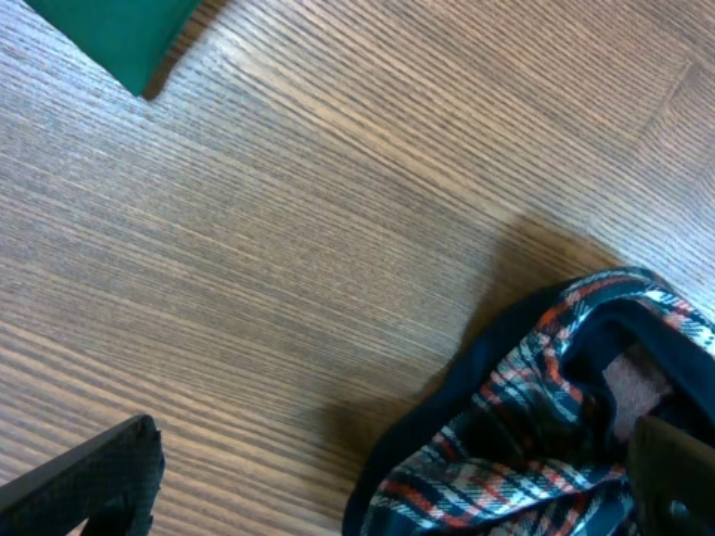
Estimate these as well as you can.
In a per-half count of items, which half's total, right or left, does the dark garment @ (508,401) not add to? left
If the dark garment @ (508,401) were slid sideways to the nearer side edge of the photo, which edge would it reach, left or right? right
